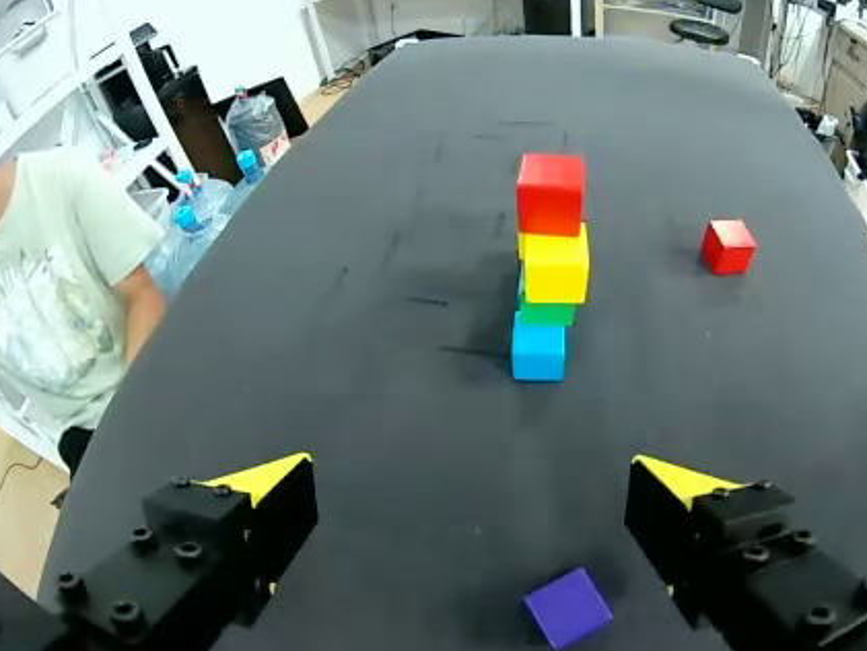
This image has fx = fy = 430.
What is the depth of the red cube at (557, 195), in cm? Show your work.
Actual size ~ 3.1 cm
Endpoints: (517, 195), (583, 195)
Size in the image = 583 - 517 = 66 px
Depth = focal length * actual size / size in the image = 430 * 3.1 / 66 = 20.2 cm
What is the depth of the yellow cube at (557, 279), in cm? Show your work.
Actual size ~ 3.5 cm
Endpoints: (552, 235), (560, 304)
Size in the image = sqrt((560 - 552)**2 + (304 - 235)**2) = 69 px
Depth = focal length * actual size / size in the image = 430 * 3.5 / 69 = 21.8 cm
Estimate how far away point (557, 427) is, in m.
0.240
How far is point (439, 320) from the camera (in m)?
0.300
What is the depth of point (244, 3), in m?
1.859
